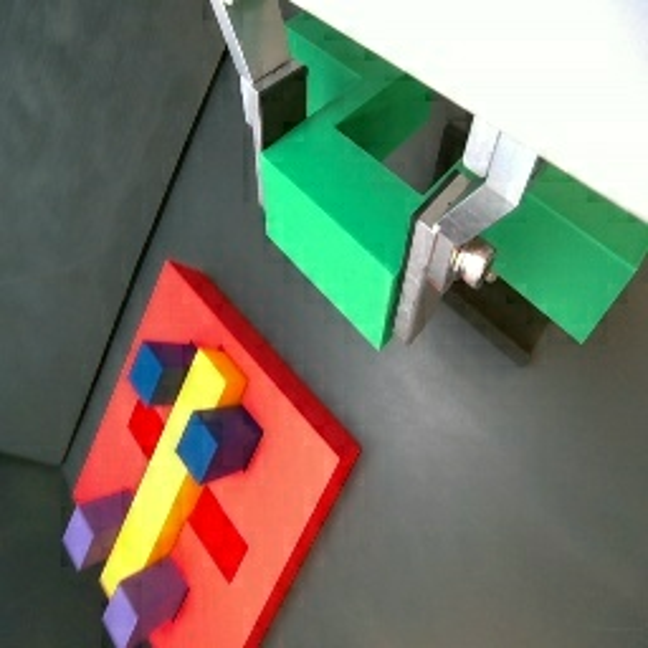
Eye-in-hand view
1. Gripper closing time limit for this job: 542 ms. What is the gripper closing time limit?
542 ms
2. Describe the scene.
A metal gripper holds a green angular block with an opening in it above a dark grey surface. Below it to the left is a red board with a yellow bar, two blue blocks and two purple blocks on it. The red board also has darker red rectangular slots.
3. please estimate depth for the red board at (x=292, y=456)
about 12.7in
4. Given the spot at pixel (x=211, y=459) and the spot at pixel (x=553, y=294), return the one farther from the camera.
the spot at pixel (x=211, y=459)
5. the spot at pixel (x=583, y=527) vs the spot at pixel (x=115, y=153), which is further away
the spot at pixel (x=115, y=153)
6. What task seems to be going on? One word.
Assembly
7. Not the pixel distance, the real one: how far is the red board at (x=292, y=456) from the spot at pixel (x=583, y=527)?
about 8.5in
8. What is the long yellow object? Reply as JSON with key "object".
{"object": "bar"}
